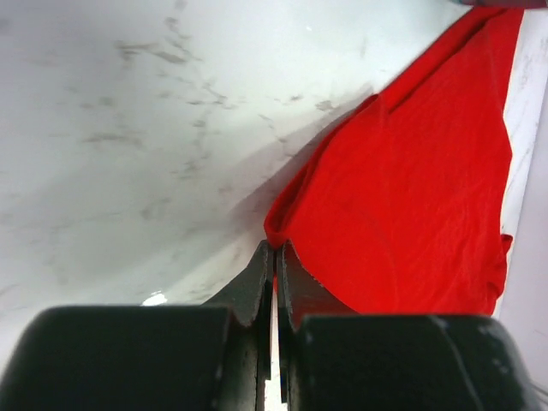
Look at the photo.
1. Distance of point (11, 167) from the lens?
3.7 inches
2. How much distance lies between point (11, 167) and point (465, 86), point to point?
11.5 inches
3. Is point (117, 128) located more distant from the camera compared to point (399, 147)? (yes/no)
no
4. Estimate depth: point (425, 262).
11.9 inches
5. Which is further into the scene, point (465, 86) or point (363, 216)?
point (465, 86)
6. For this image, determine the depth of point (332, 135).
7.1 inches
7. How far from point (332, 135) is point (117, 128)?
4.3 inches
